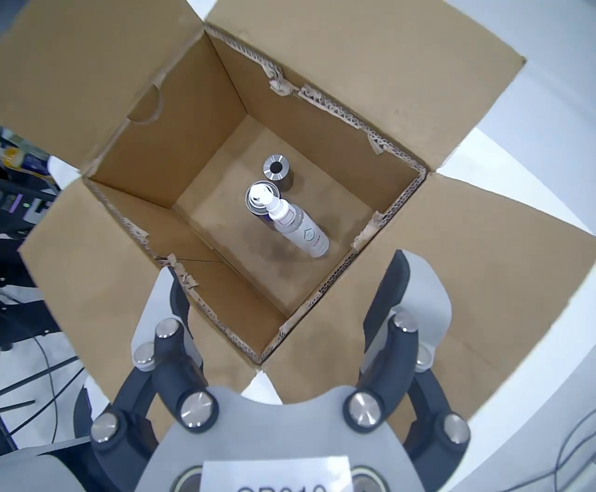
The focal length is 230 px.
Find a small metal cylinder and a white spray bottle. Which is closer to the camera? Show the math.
Small metal cylinder: pixel (276, 168), depth ≈ 33.7 cm
White spray bottle: pixel (288, 217), depth ≈ 25.3 cm
Depths: 25.3 < 33.7
Closer to the camera: white spray bottle
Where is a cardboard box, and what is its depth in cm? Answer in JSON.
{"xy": [170, 115], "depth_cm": 29.4}
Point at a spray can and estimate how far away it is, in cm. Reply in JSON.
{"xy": [257, 205], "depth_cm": 27.3}
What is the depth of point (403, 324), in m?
0.076
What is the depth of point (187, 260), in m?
0.281
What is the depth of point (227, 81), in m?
0.323
